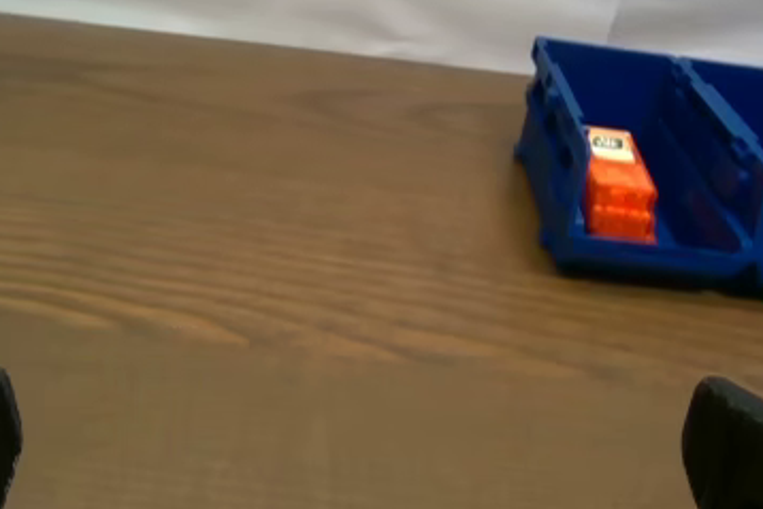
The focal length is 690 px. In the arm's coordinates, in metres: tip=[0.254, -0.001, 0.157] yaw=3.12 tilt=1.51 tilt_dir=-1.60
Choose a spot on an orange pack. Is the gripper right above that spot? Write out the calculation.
Orange pack: at (619, 188)
Where the gripper would land: below the image
Error right in the image ≈ 0.157 m
Error up in the image ≈ 0.276 m
Image right, in the arm's axes = (cos(yaw), sin(yaw)) = (cos(3.12), sin(3.12)) = (-1.000, 0.022)
Image up, in the arm's axes = (-sin(yaw), cos(yaw)) = (-0.022, -1.000)
Move = error right * image right + error up * image up = 0.157 * (-1.000, 0.022) + 0.276 * (-0.022, -1.000) = (-0.163, -0.273) m
Goal = tip + move = (0.254, -0.001) + (-0.163, -0.273) = (0.091, -0.274) m
Length of the move = sqrt((-0.163)^2 + (-0.273)^2) = 0.318 m
Lined up (within 0.02 m)? 0.318 >= 0.02, so no
